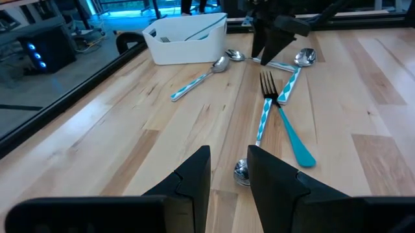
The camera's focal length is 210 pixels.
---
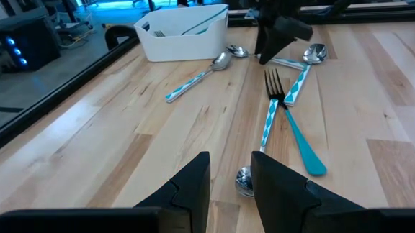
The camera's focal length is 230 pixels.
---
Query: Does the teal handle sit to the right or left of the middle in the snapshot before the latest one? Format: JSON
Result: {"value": "right"}
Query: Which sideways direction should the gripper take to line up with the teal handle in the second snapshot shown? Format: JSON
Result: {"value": "right"}
